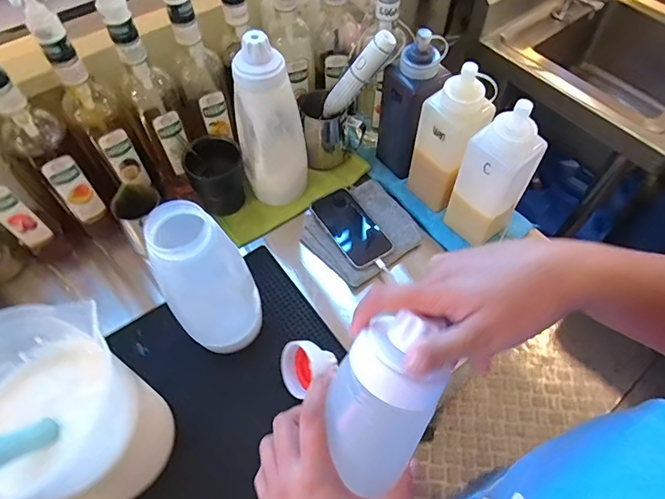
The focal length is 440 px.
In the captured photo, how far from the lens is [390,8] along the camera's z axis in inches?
24.21

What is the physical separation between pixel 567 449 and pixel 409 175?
1.777 feet

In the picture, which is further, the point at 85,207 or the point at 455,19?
the point at 455,19

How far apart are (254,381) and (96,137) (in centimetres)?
40.3

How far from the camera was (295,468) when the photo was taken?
30.2 centimetres

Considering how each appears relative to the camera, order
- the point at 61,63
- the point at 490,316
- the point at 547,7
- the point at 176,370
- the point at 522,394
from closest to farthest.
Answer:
the point at 490,316 → the point at 61,63 → the point at 176,370 → the point at 547,7 → the point at 522,394

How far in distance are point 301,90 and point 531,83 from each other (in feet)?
1.783

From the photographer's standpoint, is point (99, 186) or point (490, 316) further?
point (99, 186)

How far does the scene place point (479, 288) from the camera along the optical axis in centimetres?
25.7

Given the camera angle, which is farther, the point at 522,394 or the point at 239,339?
the point at 522,394

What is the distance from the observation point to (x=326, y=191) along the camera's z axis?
770 mm

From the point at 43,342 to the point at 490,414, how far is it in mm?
1239

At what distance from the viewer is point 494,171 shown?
0.566 meters

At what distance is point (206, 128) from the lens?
0.693 m

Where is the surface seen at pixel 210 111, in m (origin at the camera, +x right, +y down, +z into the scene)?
(-0.181, -0.206, 0.669)

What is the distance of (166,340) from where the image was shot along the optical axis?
64.0cm

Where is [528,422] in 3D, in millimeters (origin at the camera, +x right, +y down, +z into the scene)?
(595, 525, 1319)

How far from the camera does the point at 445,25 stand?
111.4 centimetres

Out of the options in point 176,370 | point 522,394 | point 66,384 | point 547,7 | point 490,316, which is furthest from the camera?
point 522,394

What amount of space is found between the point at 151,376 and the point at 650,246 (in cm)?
139.8

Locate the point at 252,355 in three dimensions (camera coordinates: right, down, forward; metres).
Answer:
(-0.117, 0.156, 0.657)

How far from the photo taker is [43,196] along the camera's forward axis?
62.9 centimetres

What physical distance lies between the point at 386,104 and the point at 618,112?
0.515 m
